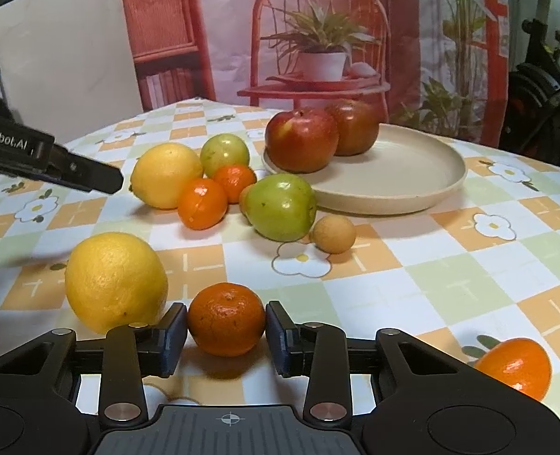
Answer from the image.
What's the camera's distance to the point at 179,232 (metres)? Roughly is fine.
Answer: 0.26 meters
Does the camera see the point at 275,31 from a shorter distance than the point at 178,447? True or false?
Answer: false
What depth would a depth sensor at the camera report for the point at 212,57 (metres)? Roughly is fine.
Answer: 0.85 meters
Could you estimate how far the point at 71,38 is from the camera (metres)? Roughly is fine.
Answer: 0.97 meters
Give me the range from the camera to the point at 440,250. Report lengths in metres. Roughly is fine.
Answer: 0.22 meters
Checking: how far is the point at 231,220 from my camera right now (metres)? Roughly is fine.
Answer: 0.27 meters
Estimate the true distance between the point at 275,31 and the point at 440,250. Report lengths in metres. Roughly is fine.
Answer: 0.83 meters
